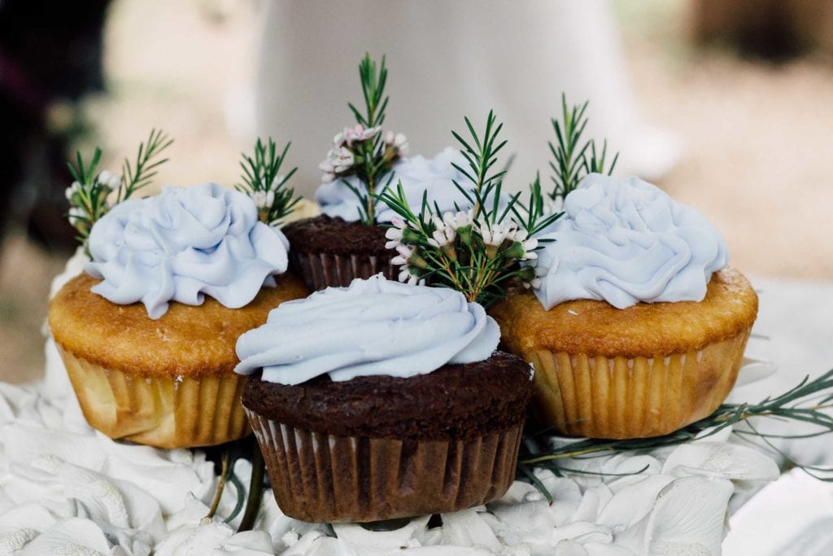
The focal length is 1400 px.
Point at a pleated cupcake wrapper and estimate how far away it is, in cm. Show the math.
Location: (381, 474)
Edge pixels: (268, 471), (513, 474)
Size in pixels = sqrt((513 - 268)^2 + (474 - 471)^2) = 245 px
Physical size ≈ 6.2 cm
Depth = focal length * physical size / size in pixels = 1400 * 6.2 / 245 = 35.4 cm
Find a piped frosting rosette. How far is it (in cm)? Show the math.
Location: (368, 334)
Edge pixels: (237, 346), (495, 323)
Size in pixels = sqrt((495 - 237)^2 + (346 - 323)^2) = 259 px
Physical size ≈ 6.5 cm
Depth = focal length * physical size / size in pixels = 1400 * 6.5 / 259 = 35.1 cm
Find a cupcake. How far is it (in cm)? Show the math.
Location: (383, 404)
Edge pixels: (246, 388), (523, 416)
Size in pixels = sqrt((523 - 246)^2 + (416 - 388)^2) = 278 px
Physical size ≈ 7.0 cm
Depth = focal length * physical size / size in pixels = 1400 * 7.0 / 278 = 35.3 cm
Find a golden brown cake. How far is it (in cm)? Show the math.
Location: (630, 357)
Edge pixels: (508, 350), (744, 345)
Size in pixels = sqrt((744 - 508)^2 + (350 - 345)^2) = 236 px
Physical size ≈ 6.7 cm
Depth = focal length * physical size / size in pixels = 1400 * 6.7 / 236 = 39.7 cm
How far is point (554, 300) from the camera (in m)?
0.393
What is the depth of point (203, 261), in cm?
40.0
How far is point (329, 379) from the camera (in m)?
0.349
